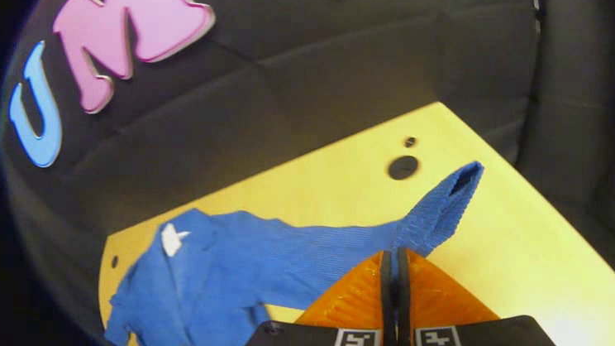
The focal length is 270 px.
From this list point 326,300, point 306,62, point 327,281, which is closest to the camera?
point 326,300

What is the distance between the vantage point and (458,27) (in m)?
0.351

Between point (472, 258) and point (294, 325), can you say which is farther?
point (472, 258)

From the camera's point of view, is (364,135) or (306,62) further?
(364,135)

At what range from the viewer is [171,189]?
576 mm

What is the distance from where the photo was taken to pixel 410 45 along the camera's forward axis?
380 millimetres

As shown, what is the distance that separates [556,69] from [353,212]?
0.570 meters

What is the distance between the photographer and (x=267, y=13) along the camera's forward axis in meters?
0.327

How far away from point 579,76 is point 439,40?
0.352 m

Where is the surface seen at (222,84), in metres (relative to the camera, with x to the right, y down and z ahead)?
(-0.150, -0.157, 0.408)

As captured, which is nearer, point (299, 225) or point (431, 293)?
point (431, 293)

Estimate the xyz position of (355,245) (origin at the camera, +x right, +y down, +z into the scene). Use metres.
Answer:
(0.055, 0.101, 0.312)

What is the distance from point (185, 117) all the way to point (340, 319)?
1.524 feet

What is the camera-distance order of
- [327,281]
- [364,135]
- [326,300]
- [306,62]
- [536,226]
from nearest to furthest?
[326,300] → [536,226] → [327,281] → [306,62] → [364,135]

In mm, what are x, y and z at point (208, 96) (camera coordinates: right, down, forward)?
(-178, -139, 420)

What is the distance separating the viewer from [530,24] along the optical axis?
0.326 m

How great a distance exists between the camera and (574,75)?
31.1 centimetres

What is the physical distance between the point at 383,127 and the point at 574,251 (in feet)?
1.376

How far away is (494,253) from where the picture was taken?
215 mm

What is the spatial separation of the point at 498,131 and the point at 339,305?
0.686 metres

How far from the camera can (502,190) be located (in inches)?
10.45

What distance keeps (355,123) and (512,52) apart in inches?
15.42

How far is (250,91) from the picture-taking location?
16.72 inches
